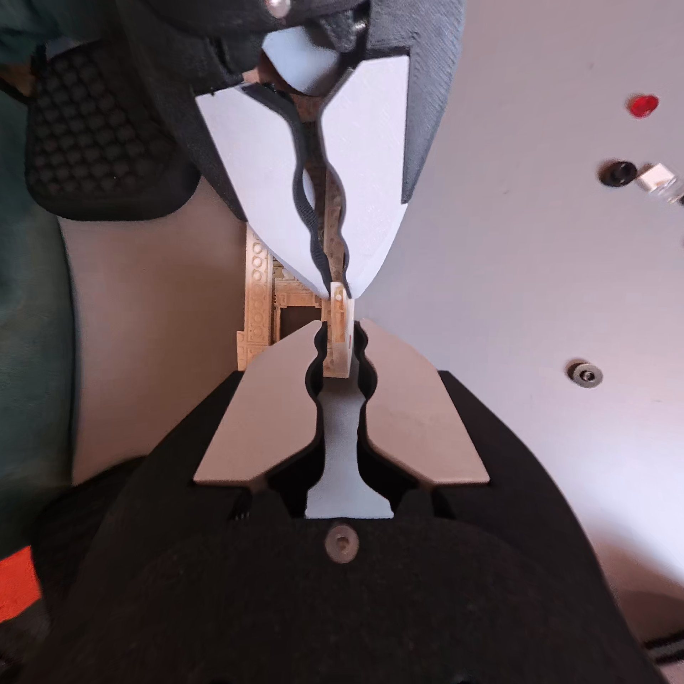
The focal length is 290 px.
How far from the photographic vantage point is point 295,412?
0.080 metres

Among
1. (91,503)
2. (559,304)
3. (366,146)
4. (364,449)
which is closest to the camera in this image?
(364,449)

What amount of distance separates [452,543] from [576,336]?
129 mm

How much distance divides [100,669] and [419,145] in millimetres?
133

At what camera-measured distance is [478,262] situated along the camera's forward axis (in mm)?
147

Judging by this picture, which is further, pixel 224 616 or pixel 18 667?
pixel 18 667

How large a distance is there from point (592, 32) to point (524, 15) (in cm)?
3.2

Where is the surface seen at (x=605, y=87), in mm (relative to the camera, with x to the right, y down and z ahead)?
(118, -114, 128)

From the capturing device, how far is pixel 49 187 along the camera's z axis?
0.231 meters

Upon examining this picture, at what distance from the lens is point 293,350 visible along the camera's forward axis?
10.5 cm

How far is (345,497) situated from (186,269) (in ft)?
0.628

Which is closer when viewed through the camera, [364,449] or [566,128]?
[364,449]

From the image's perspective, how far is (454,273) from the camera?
5.93 inches

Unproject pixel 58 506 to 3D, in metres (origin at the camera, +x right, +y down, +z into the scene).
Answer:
(-0.232, 0.134, 0.234)

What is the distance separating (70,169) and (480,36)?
0.291 m

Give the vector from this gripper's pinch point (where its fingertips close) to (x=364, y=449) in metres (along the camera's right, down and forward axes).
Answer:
(0.006, 0.035, -0.073)

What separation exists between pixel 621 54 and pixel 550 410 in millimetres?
161

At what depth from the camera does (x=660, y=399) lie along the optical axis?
12.4 cm

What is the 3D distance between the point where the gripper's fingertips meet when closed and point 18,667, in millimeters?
3003

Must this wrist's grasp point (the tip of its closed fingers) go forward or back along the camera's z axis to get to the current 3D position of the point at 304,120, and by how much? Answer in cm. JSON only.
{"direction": "forward", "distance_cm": 1.9}

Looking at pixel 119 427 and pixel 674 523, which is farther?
pixel 119 427

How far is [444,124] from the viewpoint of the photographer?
0.495ft

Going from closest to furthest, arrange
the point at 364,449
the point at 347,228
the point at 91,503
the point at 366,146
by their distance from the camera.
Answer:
the point at 364,449
the point at 366,146
the point at 347,228
the point at 91,503

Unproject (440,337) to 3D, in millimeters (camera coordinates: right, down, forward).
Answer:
(53, -3, 154)

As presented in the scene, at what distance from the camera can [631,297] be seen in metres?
0.127

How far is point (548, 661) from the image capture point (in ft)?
0.125

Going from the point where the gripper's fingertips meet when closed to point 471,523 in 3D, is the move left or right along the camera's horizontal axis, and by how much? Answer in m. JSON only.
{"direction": "right", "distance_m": 0.026}
